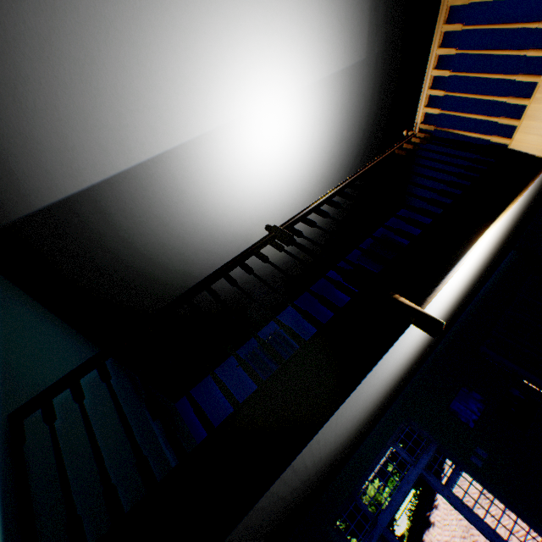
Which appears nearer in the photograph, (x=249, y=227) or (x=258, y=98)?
(x=258, y=98)

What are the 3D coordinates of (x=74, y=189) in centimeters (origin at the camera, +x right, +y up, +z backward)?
(-229, 95, -316)

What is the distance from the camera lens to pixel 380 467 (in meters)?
33.8

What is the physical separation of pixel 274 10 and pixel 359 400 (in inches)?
190

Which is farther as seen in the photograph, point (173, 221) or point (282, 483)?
point (173, 221)

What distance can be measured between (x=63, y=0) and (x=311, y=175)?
4.35 meters

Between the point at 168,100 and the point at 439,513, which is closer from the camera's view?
the point at 168,100

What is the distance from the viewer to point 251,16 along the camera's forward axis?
11.5ft

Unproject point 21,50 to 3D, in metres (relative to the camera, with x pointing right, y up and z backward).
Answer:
(-2.21, 1.96, -2.41)

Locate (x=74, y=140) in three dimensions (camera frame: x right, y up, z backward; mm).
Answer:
(-2132, 1423, -2947)

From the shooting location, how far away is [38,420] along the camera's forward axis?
202 centimetres

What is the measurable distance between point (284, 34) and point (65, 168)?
3.50 meters

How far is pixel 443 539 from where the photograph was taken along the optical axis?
29.6 feet

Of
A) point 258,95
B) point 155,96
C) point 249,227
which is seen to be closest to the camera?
point 155,96

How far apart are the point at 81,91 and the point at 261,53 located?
2417 millimetres

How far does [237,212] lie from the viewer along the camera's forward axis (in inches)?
195

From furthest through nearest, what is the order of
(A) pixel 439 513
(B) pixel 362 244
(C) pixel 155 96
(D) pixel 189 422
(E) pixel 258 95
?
(A) pixel 439 513
(B) pixel 362 244
(D) pixel 189 422
(E) pixel 258 95
(C) pixel 155 96

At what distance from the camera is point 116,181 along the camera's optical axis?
3.41 m

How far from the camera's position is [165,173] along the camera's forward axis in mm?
3756

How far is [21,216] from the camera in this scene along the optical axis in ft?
9.72

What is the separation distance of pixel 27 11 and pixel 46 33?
158 mm

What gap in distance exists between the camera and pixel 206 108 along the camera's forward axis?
3697 millimetres

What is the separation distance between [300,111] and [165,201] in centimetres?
285
